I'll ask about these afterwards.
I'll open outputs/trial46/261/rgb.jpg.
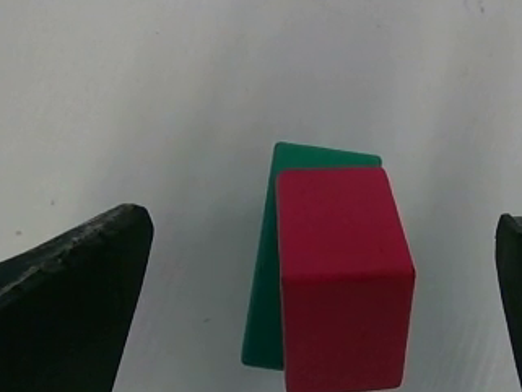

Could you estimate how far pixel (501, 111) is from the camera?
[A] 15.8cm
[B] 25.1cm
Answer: [B] 25.1cm
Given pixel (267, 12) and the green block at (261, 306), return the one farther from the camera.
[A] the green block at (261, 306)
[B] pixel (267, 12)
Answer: [B] pixel (267, 12)
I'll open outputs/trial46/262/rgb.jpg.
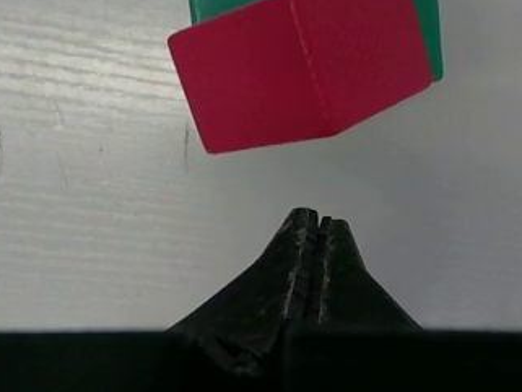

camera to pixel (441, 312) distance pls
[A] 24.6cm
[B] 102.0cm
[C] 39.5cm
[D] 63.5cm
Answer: [A] 24.6cm
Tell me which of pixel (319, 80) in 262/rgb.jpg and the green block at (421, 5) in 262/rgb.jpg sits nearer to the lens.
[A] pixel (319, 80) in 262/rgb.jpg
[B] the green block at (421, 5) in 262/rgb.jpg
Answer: [A] pixel (319, 80) in 262/rgb.jpg
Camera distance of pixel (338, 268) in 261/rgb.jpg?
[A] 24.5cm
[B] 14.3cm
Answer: [B] 14.3cm
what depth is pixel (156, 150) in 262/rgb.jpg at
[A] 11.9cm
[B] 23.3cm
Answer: [B] 23.3cm
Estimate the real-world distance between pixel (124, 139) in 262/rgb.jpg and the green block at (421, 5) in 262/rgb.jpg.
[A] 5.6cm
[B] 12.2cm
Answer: [B] 12.2cm
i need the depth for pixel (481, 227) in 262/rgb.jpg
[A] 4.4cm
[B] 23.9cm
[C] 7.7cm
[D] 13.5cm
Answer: [B] 23.9cm
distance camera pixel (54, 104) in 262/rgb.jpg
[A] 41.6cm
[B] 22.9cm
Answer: [B] 22.9cm
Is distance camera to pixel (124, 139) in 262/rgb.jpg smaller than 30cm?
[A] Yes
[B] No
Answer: [A] Yes
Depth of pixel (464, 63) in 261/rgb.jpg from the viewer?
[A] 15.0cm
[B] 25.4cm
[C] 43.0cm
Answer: [B] 25.4cm
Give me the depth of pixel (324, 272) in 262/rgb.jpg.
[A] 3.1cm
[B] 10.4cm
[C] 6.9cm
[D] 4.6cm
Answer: [B] 10.4cm
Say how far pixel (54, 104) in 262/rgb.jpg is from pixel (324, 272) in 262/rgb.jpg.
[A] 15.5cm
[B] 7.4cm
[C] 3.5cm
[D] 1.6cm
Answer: [A] 15.5cm
